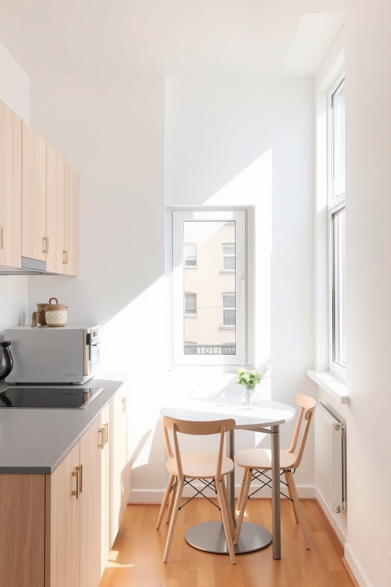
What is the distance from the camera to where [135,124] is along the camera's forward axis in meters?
3.68

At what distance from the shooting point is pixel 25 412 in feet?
7.83

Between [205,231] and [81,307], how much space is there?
3.52ft

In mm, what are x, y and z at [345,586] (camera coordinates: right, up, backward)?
(755, -1470, -2636)

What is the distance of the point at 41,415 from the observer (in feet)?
7.61

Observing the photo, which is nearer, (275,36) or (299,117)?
(275,36)

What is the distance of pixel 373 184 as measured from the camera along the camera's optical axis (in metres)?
2.34

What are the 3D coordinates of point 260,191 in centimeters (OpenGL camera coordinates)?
(48, 74, -378)

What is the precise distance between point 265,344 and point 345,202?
1.34 metres

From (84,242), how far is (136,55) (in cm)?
130

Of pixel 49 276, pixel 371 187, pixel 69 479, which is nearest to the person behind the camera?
pixel 69 479

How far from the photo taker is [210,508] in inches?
141

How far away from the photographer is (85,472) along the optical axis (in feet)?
7.20

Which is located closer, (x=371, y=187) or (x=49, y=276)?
(x=371, y=187)

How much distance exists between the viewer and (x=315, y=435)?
3628 millimetres

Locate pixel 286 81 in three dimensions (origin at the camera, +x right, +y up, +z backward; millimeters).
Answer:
(668, 1552, -3769)

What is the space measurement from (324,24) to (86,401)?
248cm

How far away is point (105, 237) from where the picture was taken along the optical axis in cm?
368

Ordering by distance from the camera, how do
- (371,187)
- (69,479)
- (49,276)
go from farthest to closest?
(49,276) → (371,187) → (69,479)

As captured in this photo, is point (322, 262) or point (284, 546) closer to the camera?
point (284, 546)

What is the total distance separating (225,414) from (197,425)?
440mm

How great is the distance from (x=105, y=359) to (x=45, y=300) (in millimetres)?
590

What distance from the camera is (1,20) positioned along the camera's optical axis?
9.40 ft
